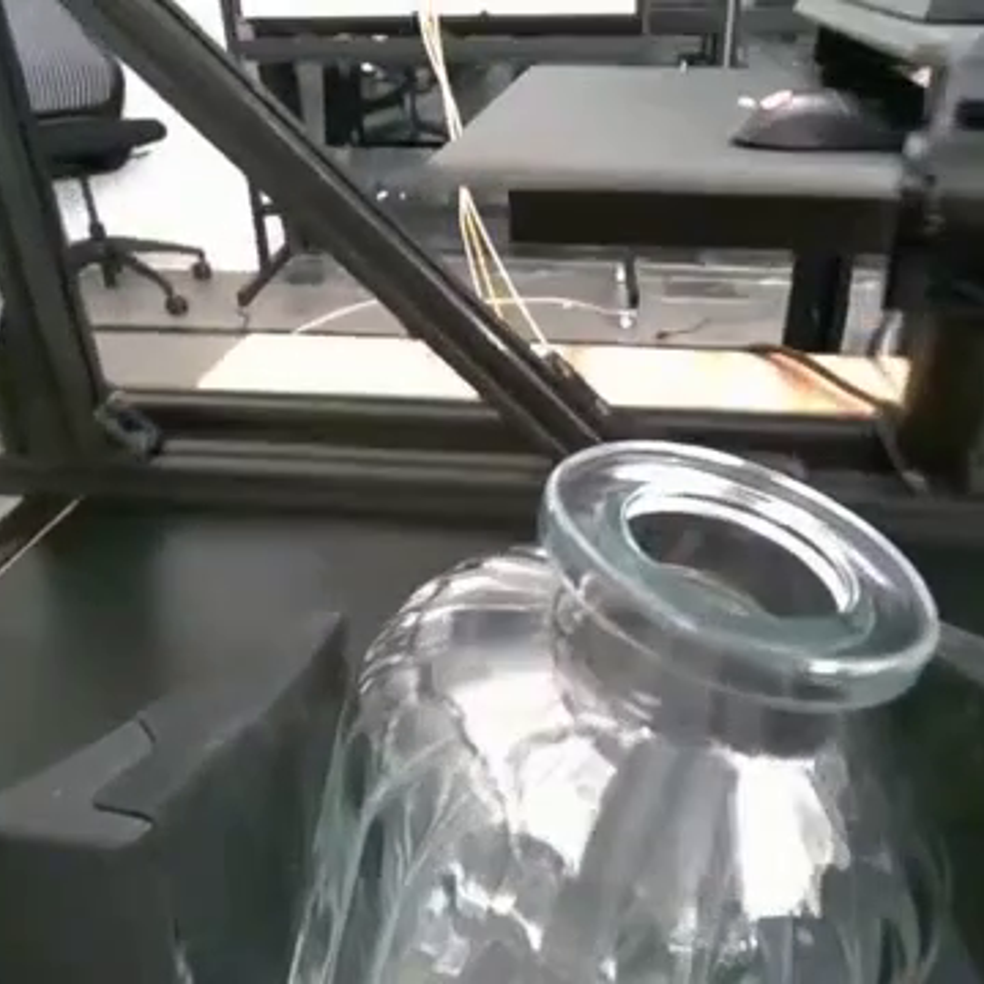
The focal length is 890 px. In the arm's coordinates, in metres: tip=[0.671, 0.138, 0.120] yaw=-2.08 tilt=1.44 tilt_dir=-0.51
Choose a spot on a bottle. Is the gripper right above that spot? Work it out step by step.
Bottle: at (605, 815)
Where the gripper would land: (634, 644)
Gap right in the image ≈ -0.005 m
Gap up in the image ≈ -0.032 m
Image right, in the arm's axes = (cos(yaw), sin(yaw)) = (cos(-2.08), sin(-2.08)) = (-0.487, -0.873)
Image up, in the arm's axes = (-sin(yaw), cos(yaw)) = (0.873, -0.487)
Move = gap right × image right + gap up × image up = -0.005 × (-0.487, -0.873) + (-0.032) × (0.873, -0.487) = (-0.026, 0.020) m
New position = tip + move = (0.671, 0.138) + (-0.026, 0.020) = (0.645, 0.158) m
Length of the move = √((-0.026)² + 0.020²) = 0.033 m
Lined up (within 0.02 m)? 0.033 ≥ 0.02, so no
